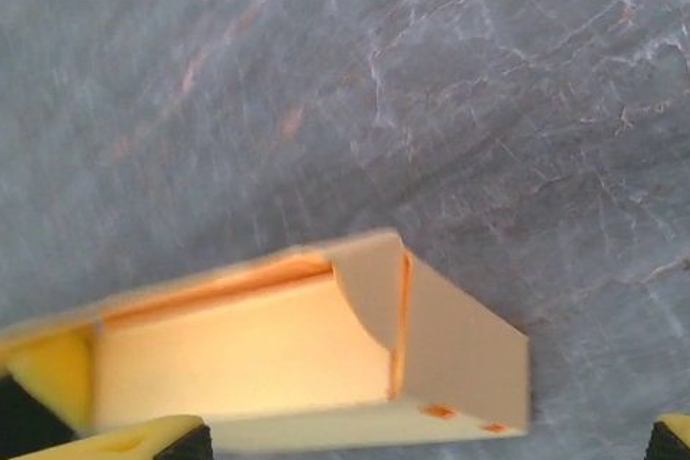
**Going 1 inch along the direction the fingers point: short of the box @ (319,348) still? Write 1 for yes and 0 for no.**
1

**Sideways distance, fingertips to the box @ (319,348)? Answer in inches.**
1.2 left

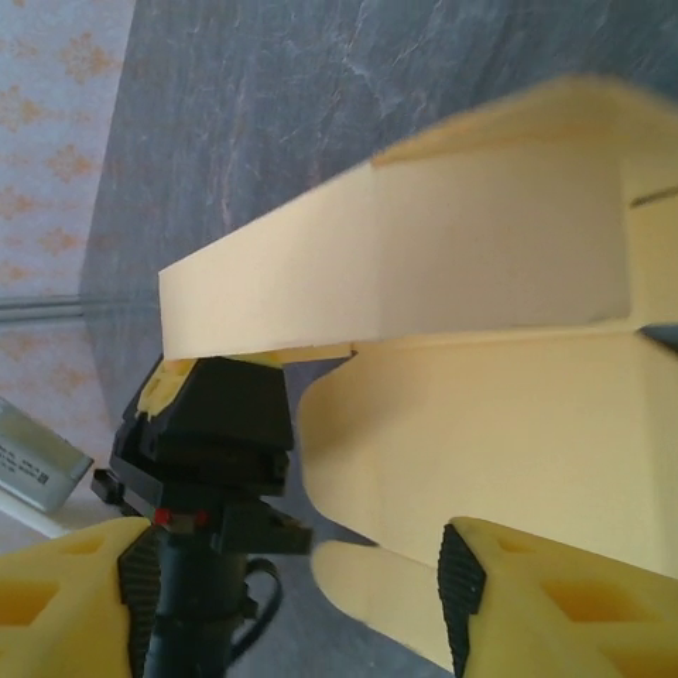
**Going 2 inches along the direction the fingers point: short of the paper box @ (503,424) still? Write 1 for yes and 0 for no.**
1

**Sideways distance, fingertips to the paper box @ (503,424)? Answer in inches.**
3.1 right

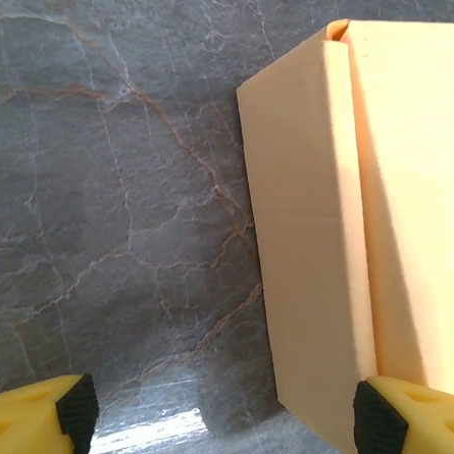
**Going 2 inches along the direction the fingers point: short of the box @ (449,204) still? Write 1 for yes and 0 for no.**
0

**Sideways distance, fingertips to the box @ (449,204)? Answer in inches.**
2.0 right

